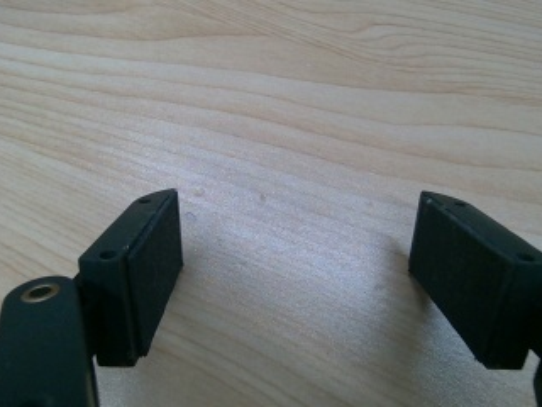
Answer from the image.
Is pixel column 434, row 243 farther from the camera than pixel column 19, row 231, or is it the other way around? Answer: pixel column 19, row 231
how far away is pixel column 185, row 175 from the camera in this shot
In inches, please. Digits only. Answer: 4.7
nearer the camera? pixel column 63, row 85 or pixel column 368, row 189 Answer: pixel column 368, row 189
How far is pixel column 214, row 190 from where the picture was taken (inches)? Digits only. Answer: 4.6
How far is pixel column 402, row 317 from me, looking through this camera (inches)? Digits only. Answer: 3.9
